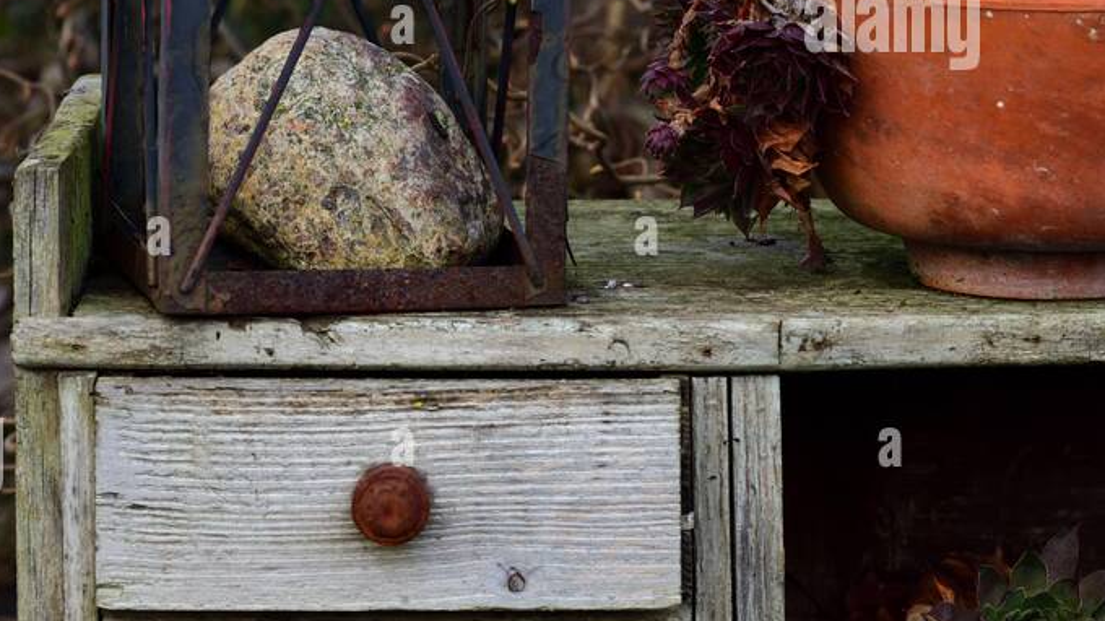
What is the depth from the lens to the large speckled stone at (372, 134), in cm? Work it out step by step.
Edge pixels: (209, 174), (488, 176)
True span across the view ≈ 23.7 cm
Span in the image = √((488 − 209)² + (176 − 174)²) = 279 px
Focal length ≈ 2460 px
Distance from the camera = focal length × true span ÷ span in the image = 2460 × 23.7 ÷ 279 = 209.0 cm
